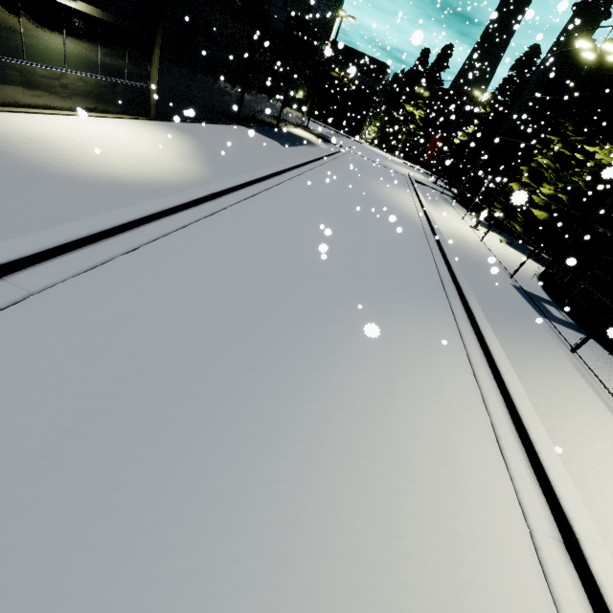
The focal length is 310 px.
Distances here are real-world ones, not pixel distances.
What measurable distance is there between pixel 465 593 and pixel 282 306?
4147 millimetres

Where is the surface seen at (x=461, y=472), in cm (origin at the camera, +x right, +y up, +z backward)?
(198, -213, -392)

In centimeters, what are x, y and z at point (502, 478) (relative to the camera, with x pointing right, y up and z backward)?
(262, -230, -409)

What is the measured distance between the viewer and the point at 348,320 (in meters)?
5.86

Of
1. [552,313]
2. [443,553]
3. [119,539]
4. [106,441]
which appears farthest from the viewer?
[552,313]

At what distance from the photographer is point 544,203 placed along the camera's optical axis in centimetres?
1914

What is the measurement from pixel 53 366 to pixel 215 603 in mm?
2617

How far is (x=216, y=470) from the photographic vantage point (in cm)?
288

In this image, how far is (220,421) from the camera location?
3.29m

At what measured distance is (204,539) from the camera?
2.45 metres

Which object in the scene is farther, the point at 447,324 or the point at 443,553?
the point at 447,324

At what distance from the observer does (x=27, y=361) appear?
3.06 meters

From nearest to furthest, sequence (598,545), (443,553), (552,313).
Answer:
(443,553) → (598,545) → (552,313)

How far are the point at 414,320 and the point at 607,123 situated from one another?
24650mm

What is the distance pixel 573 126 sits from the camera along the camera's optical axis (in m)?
19.6

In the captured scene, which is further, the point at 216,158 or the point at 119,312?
the point at 216,158

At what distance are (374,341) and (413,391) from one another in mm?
1106

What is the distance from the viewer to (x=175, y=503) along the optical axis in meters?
2.57

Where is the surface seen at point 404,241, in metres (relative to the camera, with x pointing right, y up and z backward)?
(3.81, 2.51, -11.91)

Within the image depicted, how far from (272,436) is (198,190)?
6444 mm

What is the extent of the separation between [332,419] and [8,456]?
3057 millimetres

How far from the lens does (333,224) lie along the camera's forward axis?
1034 cm

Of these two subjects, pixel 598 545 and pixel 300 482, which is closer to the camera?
pixel 300 482
